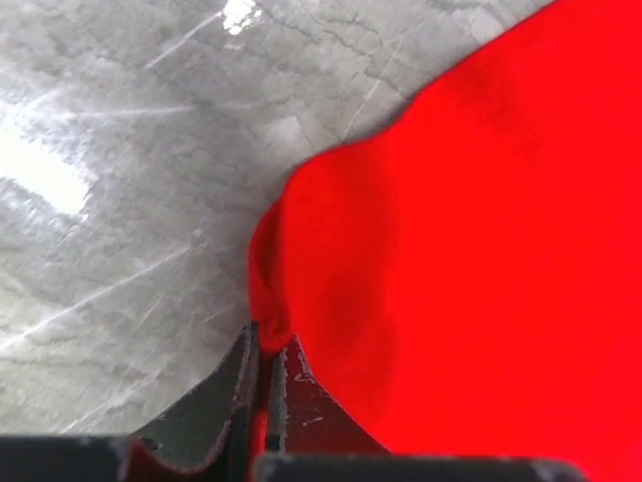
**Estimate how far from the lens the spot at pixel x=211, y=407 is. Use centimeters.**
9.0 centimeters

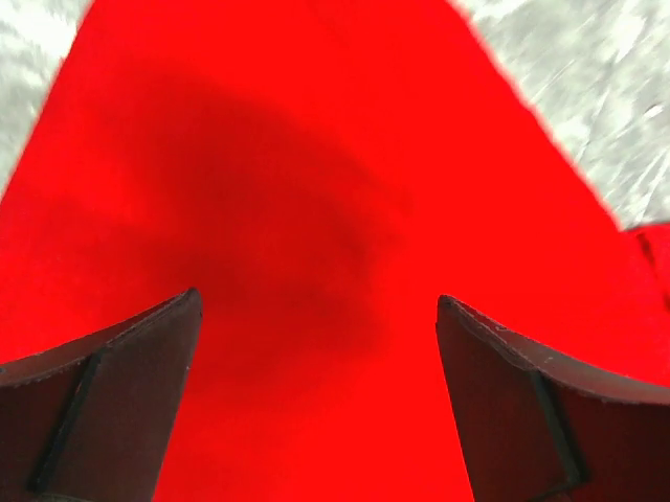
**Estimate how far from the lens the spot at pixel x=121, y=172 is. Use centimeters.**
19.0 centimeters

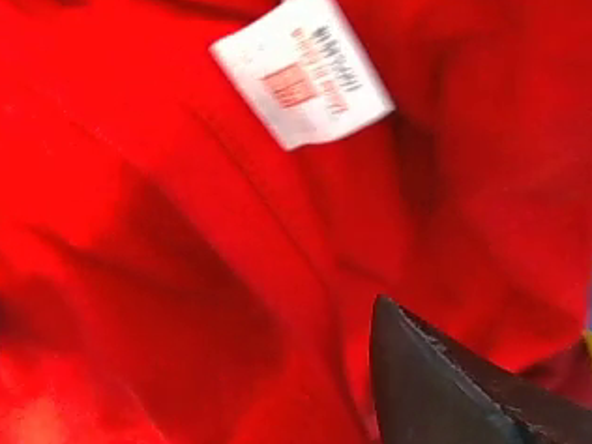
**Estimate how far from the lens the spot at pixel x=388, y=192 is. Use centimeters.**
17.1 centimeters

